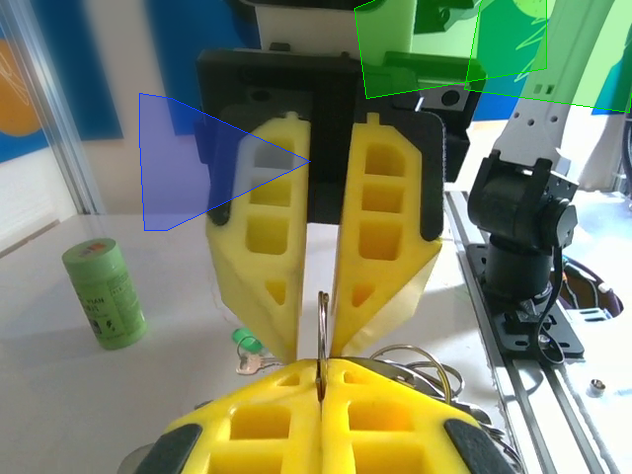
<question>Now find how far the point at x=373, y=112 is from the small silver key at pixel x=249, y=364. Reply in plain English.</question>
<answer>~31.1 centimetres</answer>
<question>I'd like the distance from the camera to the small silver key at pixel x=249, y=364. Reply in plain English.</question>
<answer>36.8 centimetres from the camera.</answer>
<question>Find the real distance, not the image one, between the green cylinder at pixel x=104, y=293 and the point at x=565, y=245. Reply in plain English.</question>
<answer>Approximately 44.4 centimetres.</answer>
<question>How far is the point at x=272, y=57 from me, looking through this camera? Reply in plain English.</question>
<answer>The camera is 12.1 centimetres from the point at x=272, y=57.</answer>
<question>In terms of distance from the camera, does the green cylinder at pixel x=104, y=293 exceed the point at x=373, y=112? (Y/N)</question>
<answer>Y</answer>
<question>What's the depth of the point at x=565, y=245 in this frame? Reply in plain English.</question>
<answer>36.6 centimetres.</answer>
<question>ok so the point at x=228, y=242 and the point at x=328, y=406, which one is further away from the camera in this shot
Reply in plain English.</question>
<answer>The point at x=228, y=242 is deeper.</answer>
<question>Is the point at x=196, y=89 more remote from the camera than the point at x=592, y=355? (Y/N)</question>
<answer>Y</answer>
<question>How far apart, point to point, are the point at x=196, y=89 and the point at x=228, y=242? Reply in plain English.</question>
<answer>Just about 68.8 centimetres.</answer>
